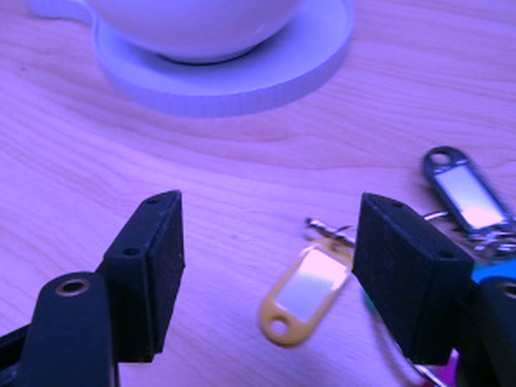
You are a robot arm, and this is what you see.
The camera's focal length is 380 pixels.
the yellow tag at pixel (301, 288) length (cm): 5
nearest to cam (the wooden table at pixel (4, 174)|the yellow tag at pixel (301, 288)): yellow tag
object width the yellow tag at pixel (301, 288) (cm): 2
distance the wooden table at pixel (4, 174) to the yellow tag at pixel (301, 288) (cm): 16
